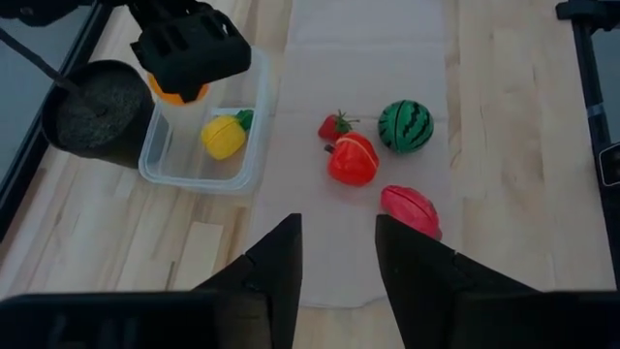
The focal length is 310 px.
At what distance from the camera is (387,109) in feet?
1.199

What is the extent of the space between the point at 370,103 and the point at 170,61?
0.306 metres

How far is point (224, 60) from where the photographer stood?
177mm

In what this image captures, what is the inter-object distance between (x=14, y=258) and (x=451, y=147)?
0.577m

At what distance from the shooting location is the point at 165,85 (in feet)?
0.552

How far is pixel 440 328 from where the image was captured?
0.065 meters

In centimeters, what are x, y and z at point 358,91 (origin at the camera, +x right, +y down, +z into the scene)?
(6.4, -11.8, 43.3)

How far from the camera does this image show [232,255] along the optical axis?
0.375 m

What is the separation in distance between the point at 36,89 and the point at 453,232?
0.649m

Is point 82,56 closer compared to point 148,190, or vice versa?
point 148,190

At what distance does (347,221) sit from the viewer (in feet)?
1.221

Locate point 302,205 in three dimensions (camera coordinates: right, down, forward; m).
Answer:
(-0.012, 0.034, 0.385)

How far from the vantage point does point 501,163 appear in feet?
1.247

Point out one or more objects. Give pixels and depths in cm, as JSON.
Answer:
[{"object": "tupperware", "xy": [246, 167], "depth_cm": 32.1}]

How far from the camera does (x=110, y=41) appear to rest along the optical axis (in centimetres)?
51.8

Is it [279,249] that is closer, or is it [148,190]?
[279,249]

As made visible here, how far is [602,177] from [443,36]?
0.267 m

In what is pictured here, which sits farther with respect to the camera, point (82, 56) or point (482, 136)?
point (82, 56)
